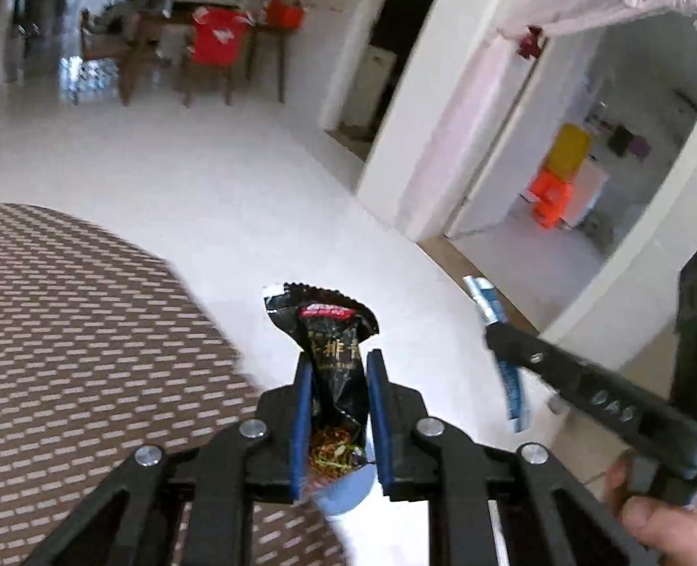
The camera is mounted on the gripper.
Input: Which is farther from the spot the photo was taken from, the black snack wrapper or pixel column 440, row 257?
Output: pixel column 440, row 257
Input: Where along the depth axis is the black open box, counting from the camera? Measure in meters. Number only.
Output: can't see any black open box
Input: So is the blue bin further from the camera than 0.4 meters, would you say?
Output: yes
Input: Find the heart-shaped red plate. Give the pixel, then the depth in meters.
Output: not in view
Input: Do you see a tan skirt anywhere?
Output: no
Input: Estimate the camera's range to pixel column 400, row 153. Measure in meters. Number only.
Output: 1.57
